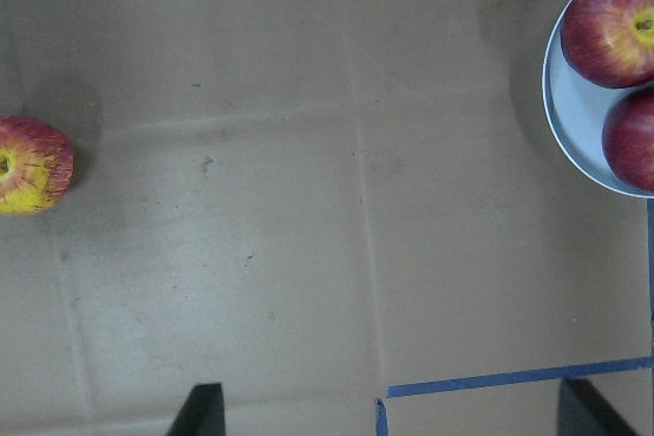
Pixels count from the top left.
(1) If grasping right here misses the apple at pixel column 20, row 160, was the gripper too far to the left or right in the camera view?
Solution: Right
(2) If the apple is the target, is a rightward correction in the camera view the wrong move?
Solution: Yes
